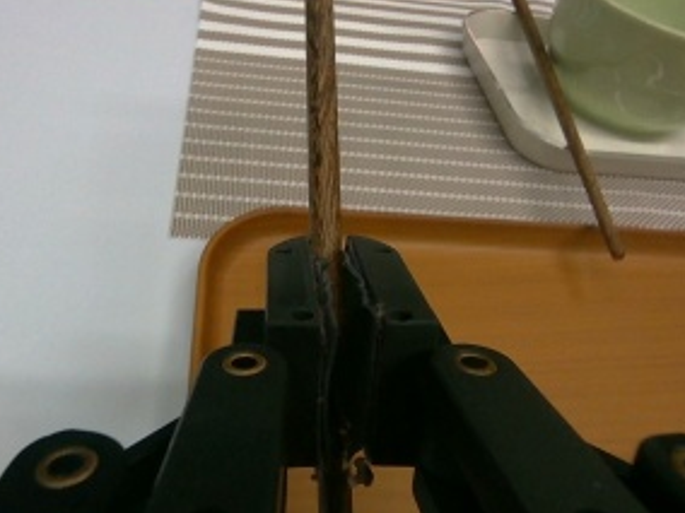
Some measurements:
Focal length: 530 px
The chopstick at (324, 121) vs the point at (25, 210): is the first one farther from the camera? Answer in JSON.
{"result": false}
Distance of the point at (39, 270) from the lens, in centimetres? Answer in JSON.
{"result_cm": 18.1}
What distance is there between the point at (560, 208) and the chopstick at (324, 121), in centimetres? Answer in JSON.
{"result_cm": 19.3}
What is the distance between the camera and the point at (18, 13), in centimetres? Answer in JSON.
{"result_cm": 29.1}
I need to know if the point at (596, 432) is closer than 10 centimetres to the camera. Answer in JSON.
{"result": false}
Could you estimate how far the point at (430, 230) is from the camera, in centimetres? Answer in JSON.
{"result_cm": 22.3}
